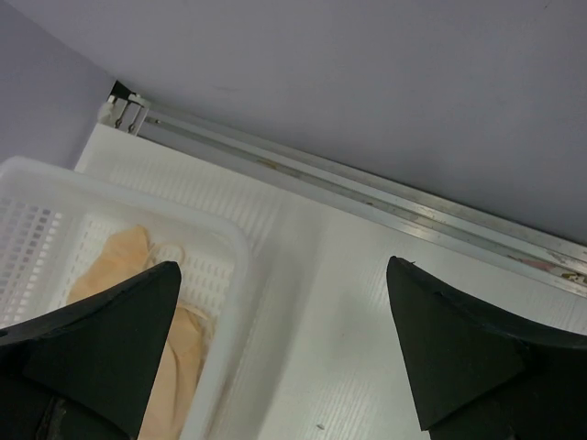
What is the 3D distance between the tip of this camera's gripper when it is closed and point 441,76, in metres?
0.141

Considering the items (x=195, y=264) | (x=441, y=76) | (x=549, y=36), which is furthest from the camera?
(x=195, y=264)

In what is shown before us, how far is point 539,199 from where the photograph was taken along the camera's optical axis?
0.955ft

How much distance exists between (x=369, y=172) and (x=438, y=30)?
0.247 m

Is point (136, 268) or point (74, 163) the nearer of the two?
point (136, 268)

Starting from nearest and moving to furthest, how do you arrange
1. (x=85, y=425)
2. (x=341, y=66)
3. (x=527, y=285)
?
1. (x=85, y=425)
2. (x=341, y=66)
3. (x=527, y=285)

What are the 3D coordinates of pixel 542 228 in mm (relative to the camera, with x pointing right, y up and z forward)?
(238, -6, 346)

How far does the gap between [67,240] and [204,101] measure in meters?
0.260

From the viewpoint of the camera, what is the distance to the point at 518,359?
0.063 m

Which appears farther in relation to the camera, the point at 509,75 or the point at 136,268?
the point at 136,268

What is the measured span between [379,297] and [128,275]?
0.289 meters

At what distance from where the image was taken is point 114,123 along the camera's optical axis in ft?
1.793

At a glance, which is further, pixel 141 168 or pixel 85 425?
pixel 141 168

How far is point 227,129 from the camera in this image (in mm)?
494

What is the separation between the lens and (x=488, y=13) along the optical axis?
0.483 feet

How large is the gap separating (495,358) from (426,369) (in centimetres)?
4.3

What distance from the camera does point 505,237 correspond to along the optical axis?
335 millimetres

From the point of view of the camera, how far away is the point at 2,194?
40.5cm

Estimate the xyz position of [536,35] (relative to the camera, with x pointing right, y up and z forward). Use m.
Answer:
(0.099, 0.077, 0.147)

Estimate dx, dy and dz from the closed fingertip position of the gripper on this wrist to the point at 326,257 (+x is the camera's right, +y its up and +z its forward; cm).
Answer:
(3.6, -1.6, 21.9)

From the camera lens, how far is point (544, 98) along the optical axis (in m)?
0.180

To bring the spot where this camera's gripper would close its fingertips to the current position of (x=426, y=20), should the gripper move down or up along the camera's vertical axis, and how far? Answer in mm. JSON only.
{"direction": "up", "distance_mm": 112}

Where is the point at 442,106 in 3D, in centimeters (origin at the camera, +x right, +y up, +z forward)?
(9.3, 7.3, 22.7)

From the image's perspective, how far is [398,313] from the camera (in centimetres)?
13.8

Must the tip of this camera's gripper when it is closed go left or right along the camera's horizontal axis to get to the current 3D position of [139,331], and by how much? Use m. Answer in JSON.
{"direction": "left", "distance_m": 0.043}

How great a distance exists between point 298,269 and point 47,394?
30.8 centimetres

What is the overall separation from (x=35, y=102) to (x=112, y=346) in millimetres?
509
